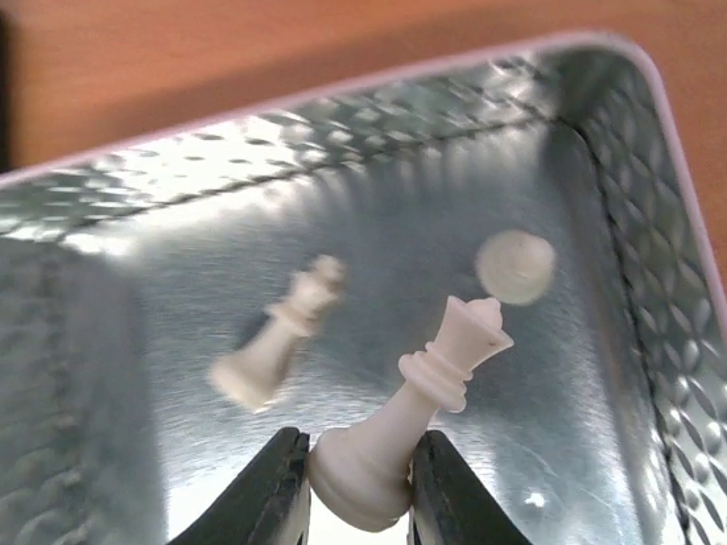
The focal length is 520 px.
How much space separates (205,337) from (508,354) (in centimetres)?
9.0

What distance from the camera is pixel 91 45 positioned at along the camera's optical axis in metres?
0.175

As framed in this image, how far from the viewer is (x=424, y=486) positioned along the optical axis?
75 millimetres

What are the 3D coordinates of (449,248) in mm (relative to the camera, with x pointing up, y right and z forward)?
(7, 25, 150)

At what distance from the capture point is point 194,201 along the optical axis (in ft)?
0.526

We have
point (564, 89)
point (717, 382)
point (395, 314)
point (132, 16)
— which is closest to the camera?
point (717, 382)

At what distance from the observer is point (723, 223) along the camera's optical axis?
0.468 feet

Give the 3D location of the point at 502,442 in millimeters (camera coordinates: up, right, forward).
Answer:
(-47, 38, 143)

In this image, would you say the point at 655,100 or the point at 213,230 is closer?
the point at 655,100

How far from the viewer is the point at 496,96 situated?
128 millimetres

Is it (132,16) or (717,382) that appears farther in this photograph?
(132,16)

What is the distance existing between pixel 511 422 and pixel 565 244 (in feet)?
0.170

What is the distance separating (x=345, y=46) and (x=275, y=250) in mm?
68

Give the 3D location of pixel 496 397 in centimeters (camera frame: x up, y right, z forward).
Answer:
(-3.5, 3.7, 14.4)

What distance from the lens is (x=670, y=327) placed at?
0.117 meters

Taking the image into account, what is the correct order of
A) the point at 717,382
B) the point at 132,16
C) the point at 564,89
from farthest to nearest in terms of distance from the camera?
the point at 132,16 > the point at 564,89 > the point at 717,382

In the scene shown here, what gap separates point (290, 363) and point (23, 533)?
3.25 inches

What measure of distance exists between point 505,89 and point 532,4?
5.2 cm

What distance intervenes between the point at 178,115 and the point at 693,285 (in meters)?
0.152

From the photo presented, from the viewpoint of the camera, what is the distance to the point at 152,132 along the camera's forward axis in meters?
0.169

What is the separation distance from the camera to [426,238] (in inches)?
5.94

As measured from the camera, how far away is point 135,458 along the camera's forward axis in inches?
6.11
